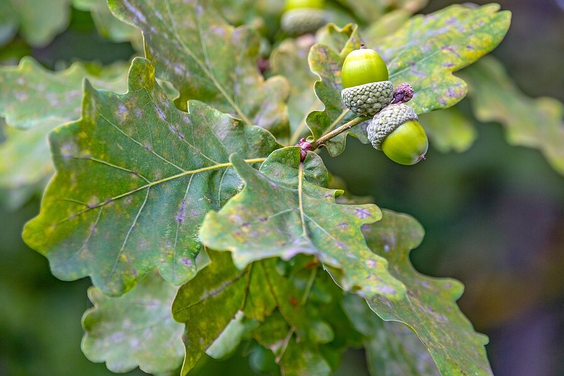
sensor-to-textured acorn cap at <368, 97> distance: 31.3 centimeters
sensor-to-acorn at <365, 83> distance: 31.4 centimeters
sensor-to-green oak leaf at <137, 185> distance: 29.2 centimeters
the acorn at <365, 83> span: 2.5 centimeters
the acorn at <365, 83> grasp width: 1.6 centimeters
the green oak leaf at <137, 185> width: 5.9 centimeters
